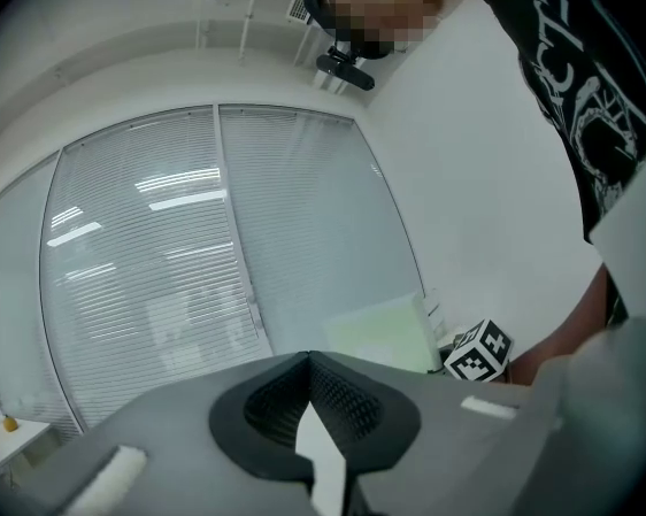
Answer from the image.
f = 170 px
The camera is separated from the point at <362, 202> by 106 centimetres.
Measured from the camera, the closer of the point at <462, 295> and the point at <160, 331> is the point at <160, 331>.
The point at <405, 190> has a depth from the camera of 127 centimetres.
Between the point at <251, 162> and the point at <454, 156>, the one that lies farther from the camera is the point at <454, 156>.
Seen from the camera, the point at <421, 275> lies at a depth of 119 centimetres.
